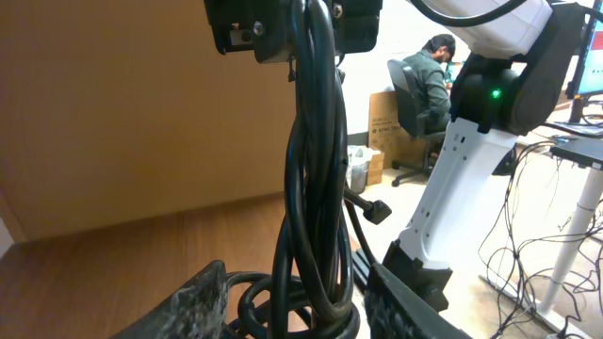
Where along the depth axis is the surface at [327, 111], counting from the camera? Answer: Its depth is about 93 mm.
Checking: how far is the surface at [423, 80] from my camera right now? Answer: Looks like 2243 mm.
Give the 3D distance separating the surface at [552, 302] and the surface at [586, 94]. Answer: My estimate is 908 mm.
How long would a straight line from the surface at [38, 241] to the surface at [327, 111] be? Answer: Somewhere around 978 mm.
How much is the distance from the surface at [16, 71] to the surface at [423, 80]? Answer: About 2237 mm.
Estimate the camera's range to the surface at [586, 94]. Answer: Depth: 1172 mm.
